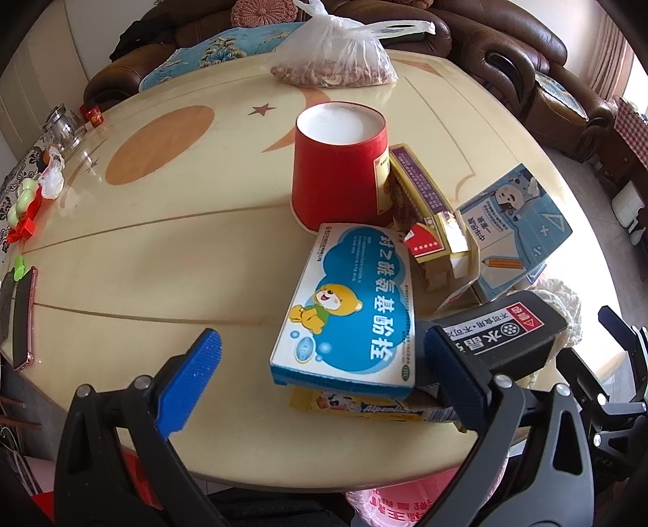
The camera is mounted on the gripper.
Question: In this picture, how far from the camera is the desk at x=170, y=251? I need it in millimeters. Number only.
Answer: 193

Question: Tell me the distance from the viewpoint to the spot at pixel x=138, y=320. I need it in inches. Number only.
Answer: 6.4

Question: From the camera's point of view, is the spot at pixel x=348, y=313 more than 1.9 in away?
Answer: yep

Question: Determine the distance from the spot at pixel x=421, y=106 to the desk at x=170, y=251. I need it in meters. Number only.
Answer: 0.374

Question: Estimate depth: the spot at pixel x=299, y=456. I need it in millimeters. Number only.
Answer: 120

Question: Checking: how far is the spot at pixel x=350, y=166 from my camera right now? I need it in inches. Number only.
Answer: 5.0

